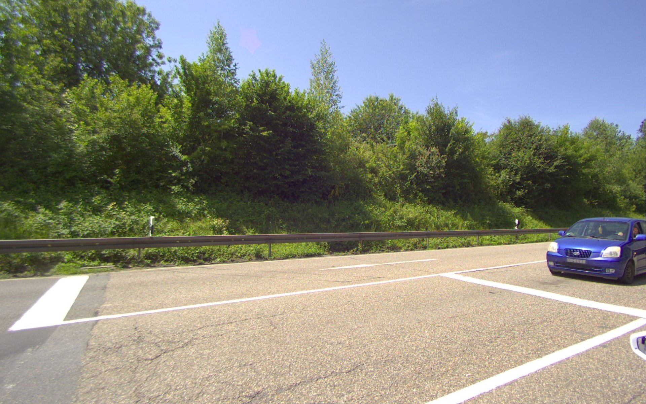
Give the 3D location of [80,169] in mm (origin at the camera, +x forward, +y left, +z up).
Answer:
(12101, 8954, 1215)

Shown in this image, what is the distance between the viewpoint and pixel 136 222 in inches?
437

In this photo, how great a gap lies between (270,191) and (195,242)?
622 cm

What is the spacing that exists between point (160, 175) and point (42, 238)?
558 cm

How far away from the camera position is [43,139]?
11.4 meters

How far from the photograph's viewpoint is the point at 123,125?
1236cm

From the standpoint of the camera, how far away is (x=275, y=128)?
594 inches

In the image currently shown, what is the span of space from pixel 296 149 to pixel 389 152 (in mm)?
7535

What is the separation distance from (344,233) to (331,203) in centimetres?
335

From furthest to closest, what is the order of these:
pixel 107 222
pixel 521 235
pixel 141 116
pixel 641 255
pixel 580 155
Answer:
1. pixel 580 155
2. pixel 521 235
3. pixel 141 116
4. pixel 107 222
5. pixel 641 255

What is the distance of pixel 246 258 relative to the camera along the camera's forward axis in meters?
10.8

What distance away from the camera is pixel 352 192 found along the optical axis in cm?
1846

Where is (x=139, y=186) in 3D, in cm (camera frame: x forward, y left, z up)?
(1305, 733, 70)

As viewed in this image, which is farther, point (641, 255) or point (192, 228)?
point (192, 228)

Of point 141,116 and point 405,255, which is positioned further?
point 141,116

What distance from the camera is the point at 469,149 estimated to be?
2183 centimetres

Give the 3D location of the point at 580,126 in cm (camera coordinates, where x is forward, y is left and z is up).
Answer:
(3614, -2786, 815)

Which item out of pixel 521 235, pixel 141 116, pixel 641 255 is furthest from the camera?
pixel 521 235

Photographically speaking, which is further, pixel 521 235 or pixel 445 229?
pixel 521 235

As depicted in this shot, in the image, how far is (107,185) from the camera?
12775mm

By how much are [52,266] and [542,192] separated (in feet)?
108

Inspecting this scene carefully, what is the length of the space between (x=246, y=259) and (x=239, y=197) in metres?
4.86

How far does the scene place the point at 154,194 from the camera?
502 inches
